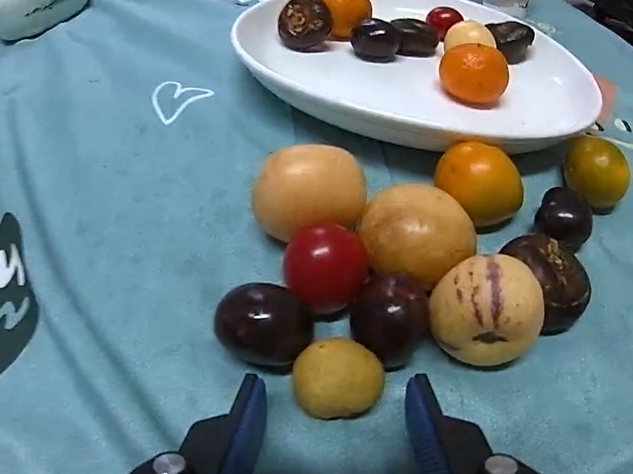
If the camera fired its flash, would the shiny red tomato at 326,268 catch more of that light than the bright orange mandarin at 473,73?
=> yes
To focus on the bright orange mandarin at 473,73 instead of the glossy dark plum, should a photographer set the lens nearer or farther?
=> farther
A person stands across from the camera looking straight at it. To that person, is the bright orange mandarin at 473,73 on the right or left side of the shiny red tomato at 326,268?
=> left
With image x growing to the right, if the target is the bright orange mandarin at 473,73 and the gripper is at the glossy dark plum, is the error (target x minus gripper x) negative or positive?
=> positive
